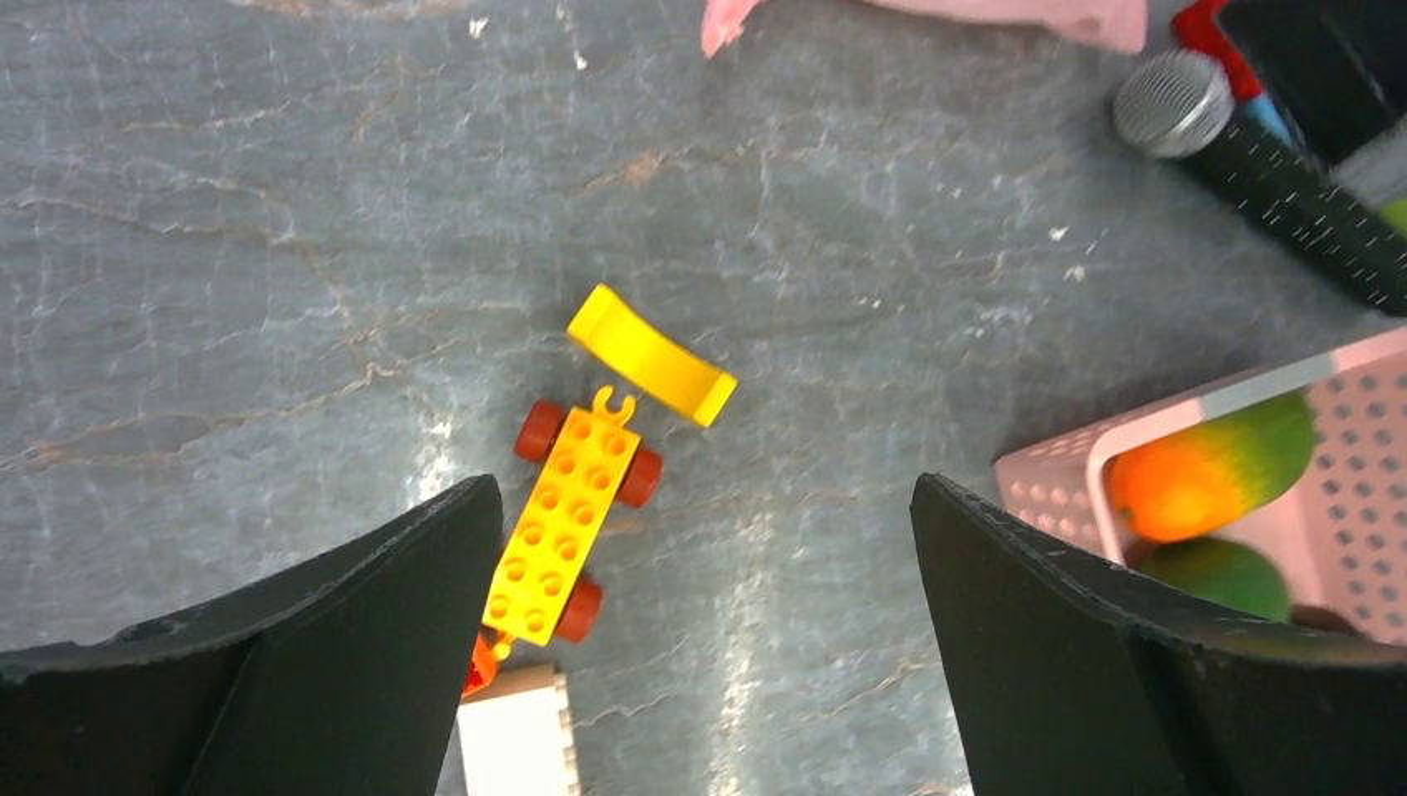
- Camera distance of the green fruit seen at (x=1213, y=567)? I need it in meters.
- The depth is 0.347 m.
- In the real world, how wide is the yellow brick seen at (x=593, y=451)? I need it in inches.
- Something like 1.2 in.
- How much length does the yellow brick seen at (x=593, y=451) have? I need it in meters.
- I'd guess 0.100 m.
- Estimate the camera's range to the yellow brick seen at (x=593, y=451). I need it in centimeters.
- The yellow brick seen at (x=593, y=451) sits about 30.2 cm away.
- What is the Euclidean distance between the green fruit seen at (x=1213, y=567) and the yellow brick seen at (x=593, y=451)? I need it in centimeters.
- Best guess: 30.3 cm.
